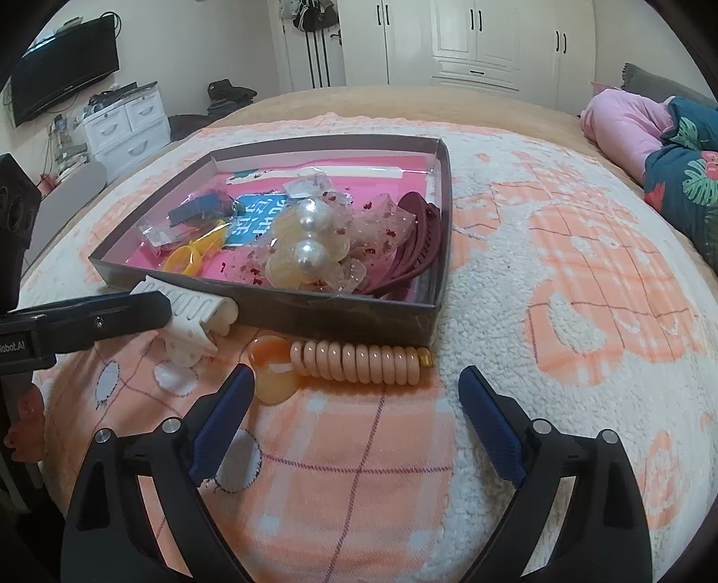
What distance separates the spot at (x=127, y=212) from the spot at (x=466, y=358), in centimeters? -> 47.2 centimeters
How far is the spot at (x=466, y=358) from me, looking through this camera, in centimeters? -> 12.1 centimeters
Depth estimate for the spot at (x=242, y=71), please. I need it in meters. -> 1.888 meters
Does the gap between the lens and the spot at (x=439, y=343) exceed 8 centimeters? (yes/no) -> yes
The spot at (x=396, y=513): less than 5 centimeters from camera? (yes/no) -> no
